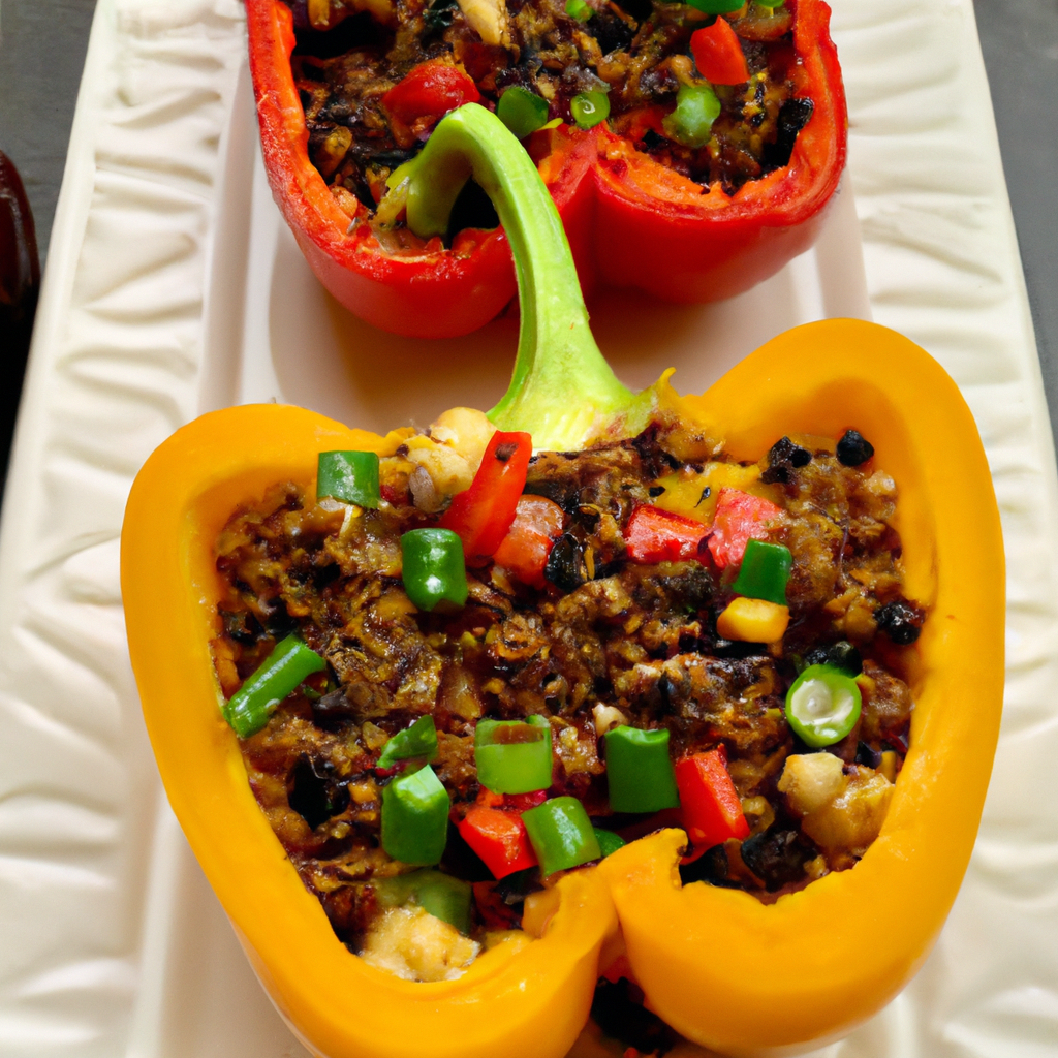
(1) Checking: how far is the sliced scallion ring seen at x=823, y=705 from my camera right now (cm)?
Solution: 17.4 centimeters from the camera.
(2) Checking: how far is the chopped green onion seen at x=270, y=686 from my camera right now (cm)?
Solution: 17.4 centimeters from the camera.
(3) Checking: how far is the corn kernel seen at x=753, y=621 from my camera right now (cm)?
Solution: 17.7 centimeters from the camera.
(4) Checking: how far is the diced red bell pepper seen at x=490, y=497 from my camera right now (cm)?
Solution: 18.4 centimeters from the camera.
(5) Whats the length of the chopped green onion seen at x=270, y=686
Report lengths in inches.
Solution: close to 0.5 inches
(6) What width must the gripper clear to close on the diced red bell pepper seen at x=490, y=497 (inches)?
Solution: 0.2 inches, roughly.
